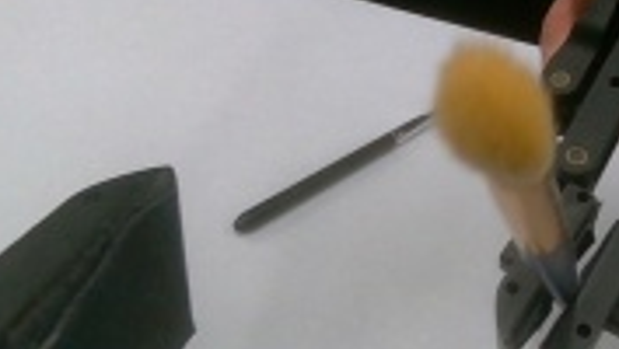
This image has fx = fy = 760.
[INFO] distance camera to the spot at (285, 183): 0.344 meters.
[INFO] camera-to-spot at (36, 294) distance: 0.072 meters.
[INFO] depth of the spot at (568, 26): 0.199 meters.
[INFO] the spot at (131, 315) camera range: 0.085 meters.
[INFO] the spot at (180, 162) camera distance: 0.347 meters.
